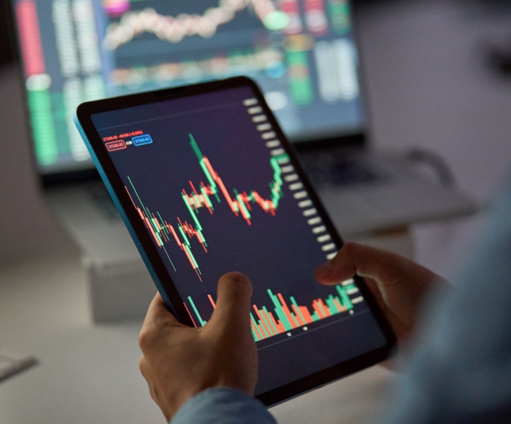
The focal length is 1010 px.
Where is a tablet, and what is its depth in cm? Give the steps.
Pixel: (233, 220)
Opposite edges: (130, 96), (351, 372)
Apparent size = √((351 − 130)² + (372 − 96)²) = 354 px
Real size ≈ 26.5 cm
Depth = focal length × real size / apparent size = 1010 × 26.5 / 354 = 75.6 cm
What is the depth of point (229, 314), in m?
0.657
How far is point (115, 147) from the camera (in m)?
0.734
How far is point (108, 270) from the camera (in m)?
0.907
